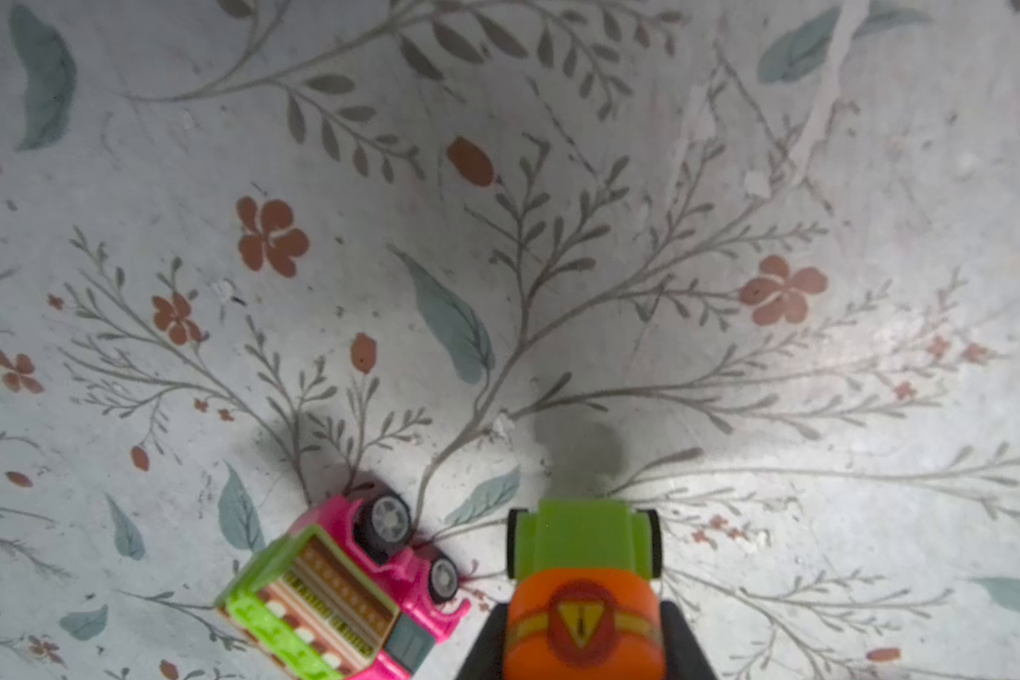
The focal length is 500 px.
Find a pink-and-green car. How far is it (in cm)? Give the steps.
Position in the image: (337, 597)
Opposite edges: (287, 532), (420, 664)
Size in the image = sqrt((420 - 287)^2 + (664 - 532)^2) = 187 px
Actual size ≈ 4.4 cm
Distance from the camera = focal length * actual size / size in the image = 500 * 4.4 / 187 = 11.8 cm
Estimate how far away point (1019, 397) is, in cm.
9.7
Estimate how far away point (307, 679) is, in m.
0.11
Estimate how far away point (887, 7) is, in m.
0.07
